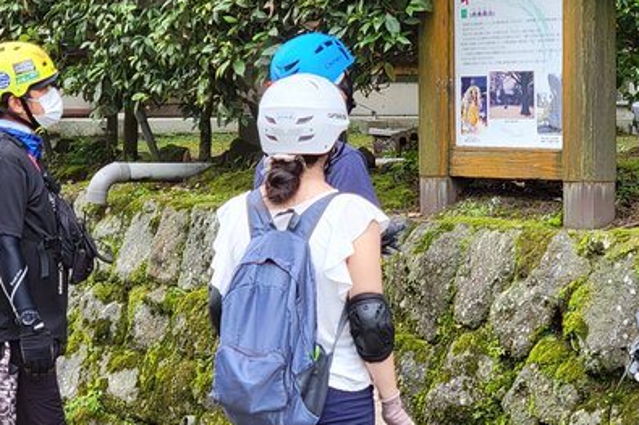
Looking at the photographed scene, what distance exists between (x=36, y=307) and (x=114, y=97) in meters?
3.11

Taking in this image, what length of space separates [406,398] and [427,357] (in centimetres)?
19

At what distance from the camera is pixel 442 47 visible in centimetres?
666

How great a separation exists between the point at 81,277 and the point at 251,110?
220cm

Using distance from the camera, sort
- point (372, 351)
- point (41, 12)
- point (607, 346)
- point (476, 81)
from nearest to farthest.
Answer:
point (372, 351)
point (607, 346)
point (476, 81)
point (41, 12)

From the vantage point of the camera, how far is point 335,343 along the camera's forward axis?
4.25 m

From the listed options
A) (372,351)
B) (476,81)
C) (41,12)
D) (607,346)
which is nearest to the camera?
(372,351)

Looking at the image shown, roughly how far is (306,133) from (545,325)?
1952mm

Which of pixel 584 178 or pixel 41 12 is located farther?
pixel 41 12

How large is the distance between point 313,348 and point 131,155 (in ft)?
18.7

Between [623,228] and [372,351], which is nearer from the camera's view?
[372,351]

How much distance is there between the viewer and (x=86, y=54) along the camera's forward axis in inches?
363

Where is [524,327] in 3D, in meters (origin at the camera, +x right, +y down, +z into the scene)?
(0.83, 0.46, 5.88)

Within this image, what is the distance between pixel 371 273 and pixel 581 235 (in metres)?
1.91

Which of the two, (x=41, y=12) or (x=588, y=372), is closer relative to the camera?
(x=588, y=372)

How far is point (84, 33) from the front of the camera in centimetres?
878

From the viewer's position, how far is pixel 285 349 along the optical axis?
405 cm

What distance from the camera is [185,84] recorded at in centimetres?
810

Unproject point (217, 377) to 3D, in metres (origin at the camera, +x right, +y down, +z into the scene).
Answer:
(-0.29, 0.46, 4.12)

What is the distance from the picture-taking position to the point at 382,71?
7.41 metres

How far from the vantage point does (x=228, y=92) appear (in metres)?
8.01

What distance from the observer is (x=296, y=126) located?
426cm

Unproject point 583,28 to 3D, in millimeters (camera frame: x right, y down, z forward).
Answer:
(1095, -766, 6063)
